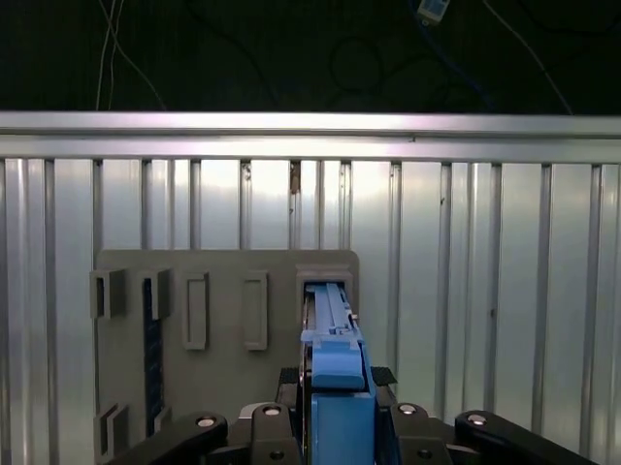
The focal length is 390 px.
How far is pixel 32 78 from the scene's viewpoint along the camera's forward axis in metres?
1.140

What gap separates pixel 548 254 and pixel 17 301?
1.418ft

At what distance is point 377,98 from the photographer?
1.115 meters

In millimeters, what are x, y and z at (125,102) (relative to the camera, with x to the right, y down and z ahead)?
(-542, -400, 1135)

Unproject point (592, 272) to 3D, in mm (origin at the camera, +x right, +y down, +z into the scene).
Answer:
(228, 29, 305)

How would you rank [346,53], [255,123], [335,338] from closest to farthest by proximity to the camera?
[335,338], [255,123], [346,53]

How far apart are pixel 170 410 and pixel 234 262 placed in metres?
0.127

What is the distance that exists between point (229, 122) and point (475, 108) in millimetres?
1018

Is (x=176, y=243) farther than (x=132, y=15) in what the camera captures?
No

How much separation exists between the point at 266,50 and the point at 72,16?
1.937 feet

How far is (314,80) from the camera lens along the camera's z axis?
1.115 meters

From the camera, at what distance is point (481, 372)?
0.309 meters

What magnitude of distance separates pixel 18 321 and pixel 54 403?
7.4 cm

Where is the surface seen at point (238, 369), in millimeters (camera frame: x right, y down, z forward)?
(-55, 105, 302)

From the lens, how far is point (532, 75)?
110.8cm

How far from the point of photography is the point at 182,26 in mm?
1118

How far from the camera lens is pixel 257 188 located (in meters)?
0.307

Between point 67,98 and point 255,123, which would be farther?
point 67,98

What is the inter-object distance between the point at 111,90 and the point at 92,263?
1.029 metres

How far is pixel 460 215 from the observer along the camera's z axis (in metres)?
0.306

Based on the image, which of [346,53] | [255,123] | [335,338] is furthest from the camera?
[346,53]

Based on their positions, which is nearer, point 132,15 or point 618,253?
point 618,253

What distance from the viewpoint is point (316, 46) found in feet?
3.637
